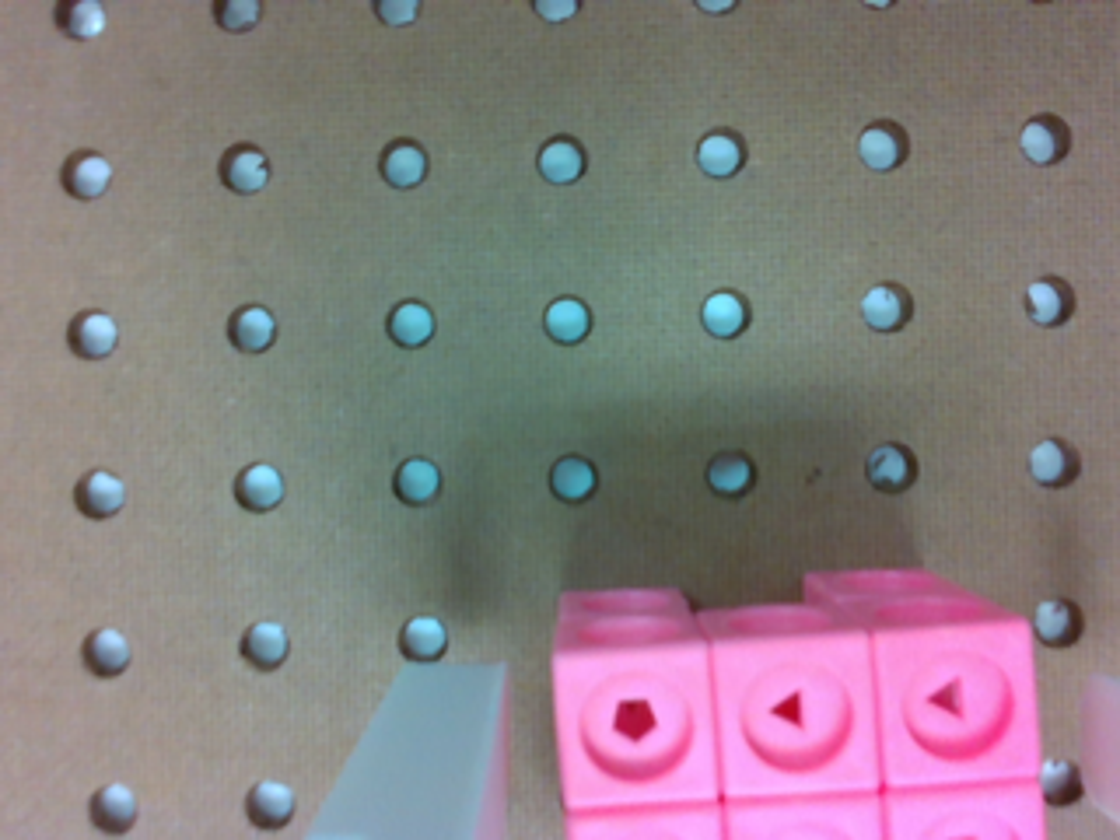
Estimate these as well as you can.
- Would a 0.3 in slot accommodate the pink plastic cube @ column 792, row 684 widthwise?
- No
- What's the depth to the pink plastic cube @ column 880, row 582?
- About 6 in
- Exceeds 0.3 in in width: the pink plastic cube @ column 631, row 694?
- Yes
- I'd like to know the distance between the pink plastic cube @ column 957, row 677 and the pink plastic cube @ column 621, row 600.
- About 2 in
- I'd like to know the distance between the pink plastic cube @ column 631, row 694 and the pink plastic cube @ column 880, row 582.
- About 2 in
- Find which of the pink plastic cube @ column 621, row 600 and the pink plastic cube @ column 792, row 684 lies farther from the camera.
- The pink plastic cube @ column 621, row 600
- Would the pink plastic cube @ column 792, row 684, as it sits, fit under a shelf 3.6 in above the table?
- Yes
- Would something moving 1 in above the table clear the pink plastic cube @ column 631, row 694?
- No
